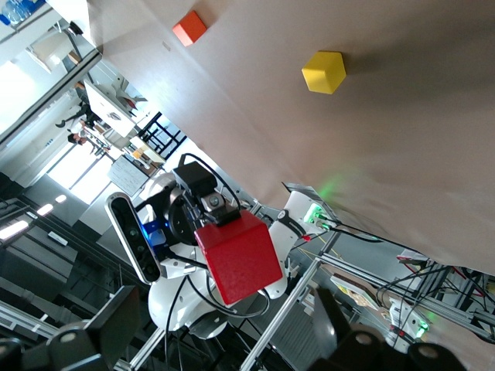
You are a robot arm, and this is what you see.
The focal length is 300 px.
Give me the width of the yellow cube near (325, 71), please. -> 6.8 centimetres
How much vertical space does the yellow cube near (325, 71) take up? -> 5.0 centimetres
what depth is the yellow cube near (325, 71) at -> 48.9 centimetres
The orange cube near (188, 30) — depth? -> 67.5 centimetres
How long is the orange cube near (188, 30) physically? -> 6.9 centimetres
